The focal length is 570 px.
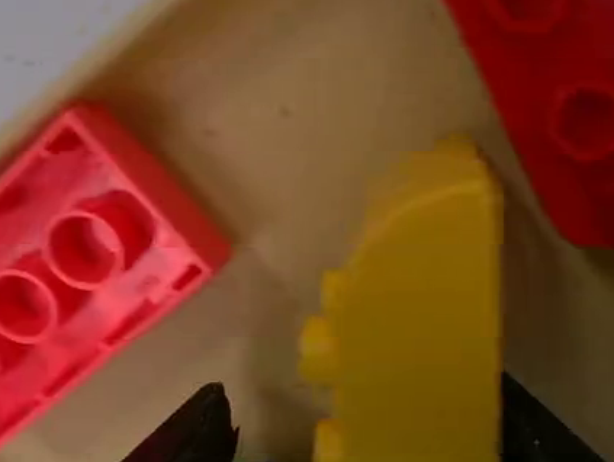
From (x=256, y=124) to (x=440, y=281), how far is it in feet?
0.146

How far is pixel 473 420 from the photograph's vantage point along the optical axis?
0.220 ft

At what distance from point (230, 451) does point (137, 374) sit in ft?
0.090

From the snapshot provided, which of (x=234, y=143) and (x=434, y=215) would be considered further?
(x=234, y=143)

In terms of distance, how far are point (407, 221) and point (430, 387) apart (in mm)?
20

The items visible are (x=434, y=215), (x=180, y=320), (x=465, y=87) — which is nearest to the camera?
(x=434, y=215)

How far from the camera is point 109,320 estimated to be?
101mm

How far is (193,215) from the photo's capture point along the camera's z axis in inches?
3.79

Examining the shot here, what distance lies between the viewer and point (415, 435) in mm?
68

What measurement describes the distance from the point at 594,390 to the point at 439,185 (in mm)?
61

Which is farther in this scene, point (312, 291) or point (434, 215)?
point (312, 291)

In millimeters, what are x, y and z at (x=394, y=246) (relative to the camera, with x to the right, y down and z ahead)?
(10, 2, 64)

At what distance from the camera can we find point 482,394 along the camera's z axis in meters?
0.066

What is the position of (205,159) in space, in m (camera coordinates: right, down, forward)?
(-0.017, -0.012, 0.097)

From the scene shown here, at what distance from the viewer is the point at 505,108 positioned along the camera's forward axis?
68mm

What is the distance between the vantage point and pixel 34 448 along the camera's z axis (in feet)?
0.405

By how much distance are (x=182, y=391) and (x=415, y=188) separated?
0.227 feet

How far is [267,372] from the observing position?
0.109m

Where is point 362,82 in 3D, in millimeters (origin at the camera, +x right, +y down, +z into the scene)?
(9, -24, 89)

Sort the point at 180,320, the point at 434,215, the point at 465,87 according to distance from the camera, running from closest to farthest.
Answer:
the point at 434,215
the point at 465,87
the point at 180,320

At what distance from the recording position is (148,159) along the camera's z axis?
9.5 centimetres
